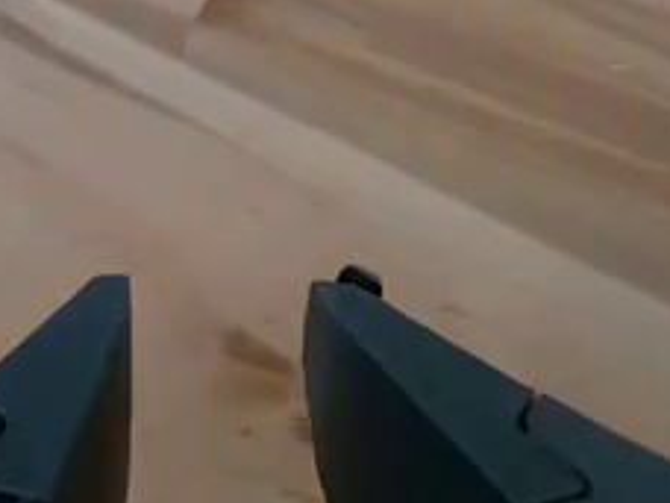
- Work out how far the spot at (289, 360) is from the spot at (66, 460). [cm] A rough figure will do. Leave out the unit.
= 13
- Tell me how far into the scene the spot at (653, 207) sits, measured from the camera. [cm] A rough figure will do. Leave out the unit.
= 20
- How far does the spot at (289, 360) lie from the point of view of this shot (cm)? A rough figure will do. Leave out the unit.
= 20
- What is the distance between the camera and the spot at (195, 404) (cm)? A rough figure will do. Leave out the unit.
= 20
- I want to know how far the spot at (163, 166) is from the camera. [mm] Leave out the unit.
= 199
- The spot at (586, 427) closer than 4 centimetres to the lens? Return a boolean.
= False
